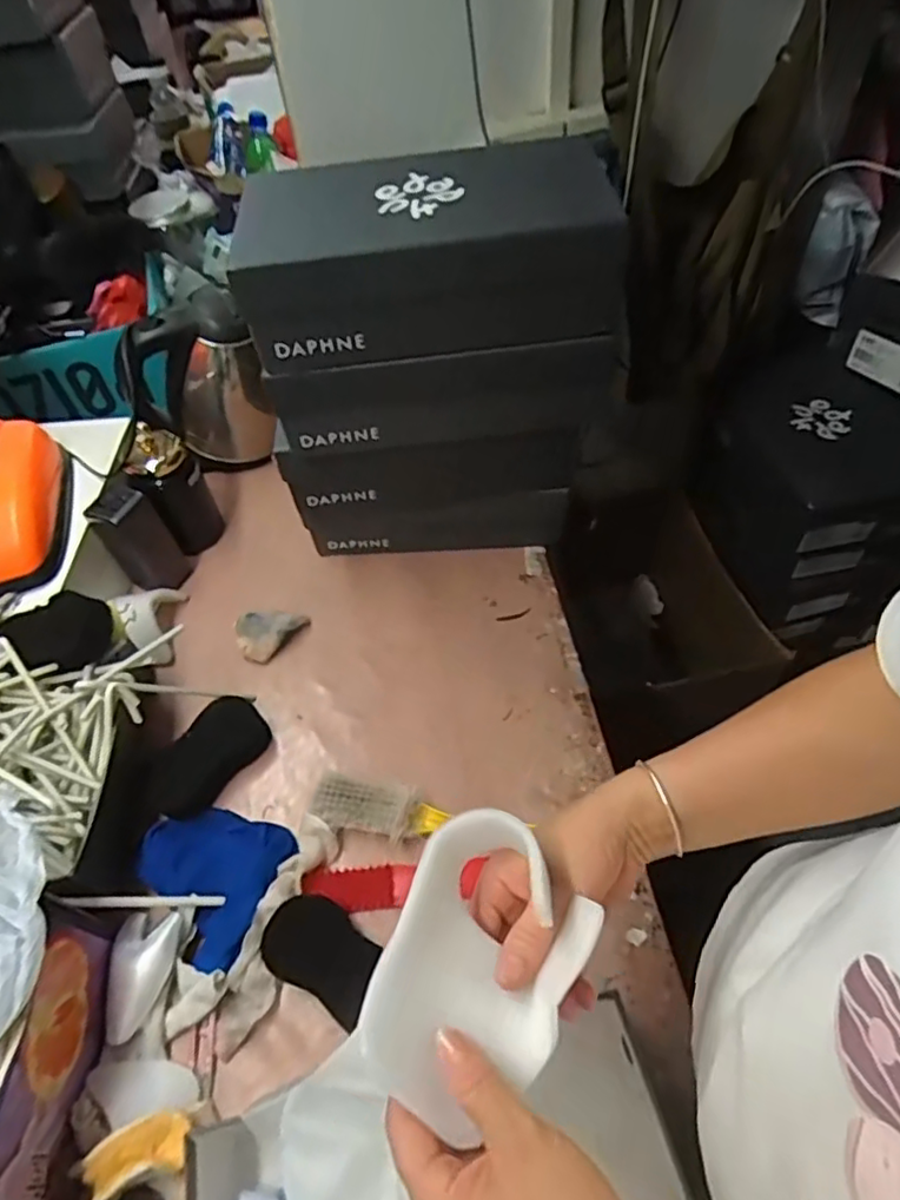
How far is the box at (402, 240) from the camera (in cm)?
57.9
